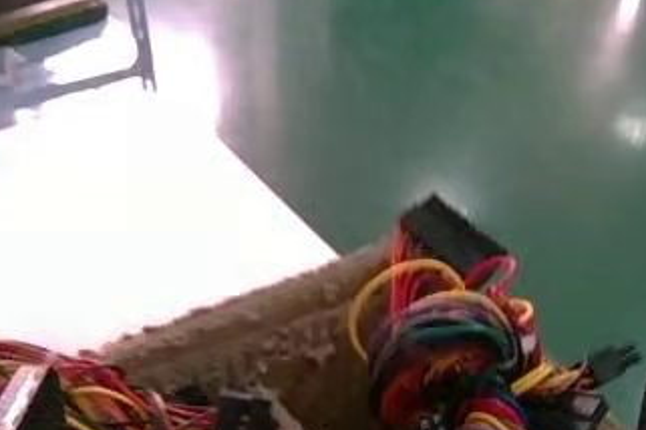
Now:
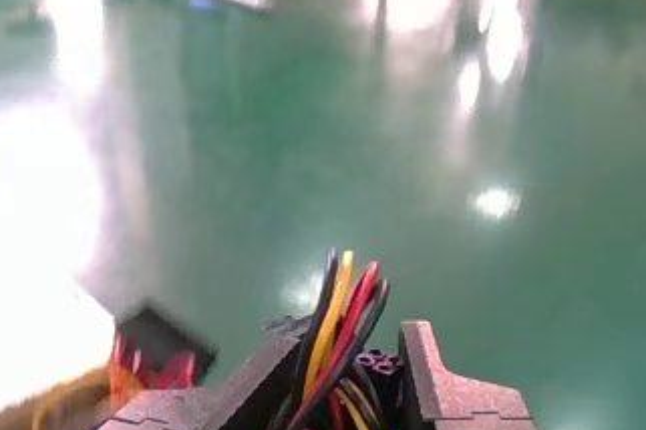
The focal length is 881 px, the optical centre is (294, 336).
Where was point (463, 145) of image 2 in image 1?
[617, 62]
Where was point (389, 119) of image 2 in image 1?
[546, 30]
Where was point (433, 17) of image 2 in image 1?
out of view
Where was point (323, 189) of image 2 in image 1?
[470, 99]
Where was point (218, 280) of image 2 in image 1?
[357, 183]
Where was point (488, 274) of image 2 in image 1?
[637, 203]
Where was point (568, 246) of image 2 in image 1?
out of view
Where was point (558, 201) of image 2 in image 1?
out of view
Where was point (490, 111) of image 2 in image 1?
out of view
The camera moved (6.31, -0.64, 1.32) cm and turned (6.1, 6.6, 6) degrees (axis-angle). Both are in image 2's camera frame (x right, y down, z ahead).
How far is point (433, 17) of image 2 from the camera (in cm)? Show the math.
Match in image 1: out of view, so can't triangulate
Depth by eye ~ 348.5 cm
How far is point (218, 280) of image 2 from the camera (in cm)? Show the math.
Match in image 1: (357, 183)
Lens distortion: small
Corrected for the turn = (357, 183) rotated by (-6.1, -6.6, -6) degrees = (244, 278)
Parallax in x = 244 - 218 = 26 px
Pixels from centre = 244 - 294 = -50 px
Depth = (focal length * move right - pixels from centre * move ahead) / parallax = (881 * 6.31 - (-50) * 1.32) / 26 = (5559.11 - (-66)) / 26 = 5625.11 / 26 = 216.4 cm
